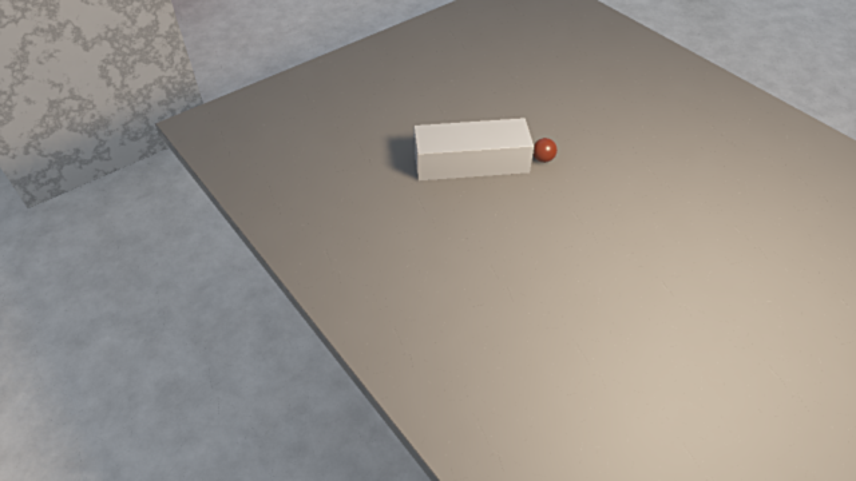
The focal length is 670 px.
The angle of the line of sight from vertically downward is 41 deg.
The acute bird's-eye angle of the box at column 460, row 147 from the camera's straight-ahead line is 84 deg.
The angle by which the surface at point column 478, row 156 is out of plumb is 1 deg.
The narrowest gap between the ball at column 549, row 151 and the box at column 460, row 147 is 9 millimetres.
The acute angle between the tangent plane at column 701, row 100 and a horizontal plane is 0 deg.
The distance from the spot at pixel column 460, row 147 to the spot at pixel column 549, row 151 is 156 millimetres.
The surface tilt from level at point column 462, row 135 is 0 deg.
